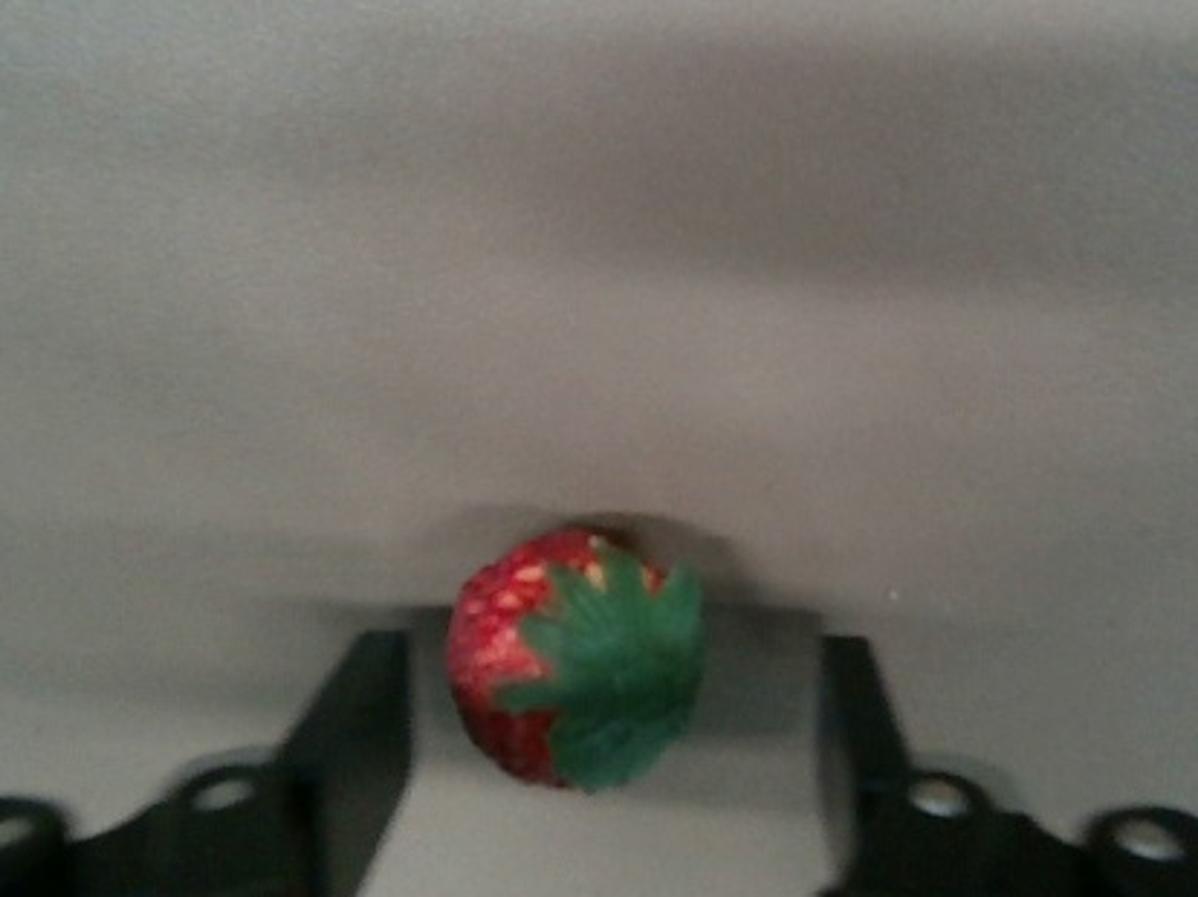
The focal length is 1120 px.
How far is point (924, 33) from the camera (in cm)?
13.3
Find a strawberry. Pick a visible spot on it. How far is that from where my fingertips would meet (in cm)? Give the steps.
Where the fingertips would meet: at (622, 690), depth ≈ 16.4 cm
Strawberry: at (577, 638), depth ≈ 13.0 cm
Ahead = object depth - fingertip depth = 13.0 - 16.4 = -3.4 cm
Right of the fingertips ≈ -0.3 cm
Down from the fingertips ≈ -1.8 cm
Total distance = sqrt(ahead^2 + right^2 + down^2) = sqrt((-3.4)^2 + (-0.3)^2 + (-1.8)^2) = 3.9 cm
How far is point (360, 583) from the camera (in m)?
0.157
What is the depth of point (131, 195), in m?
0.141
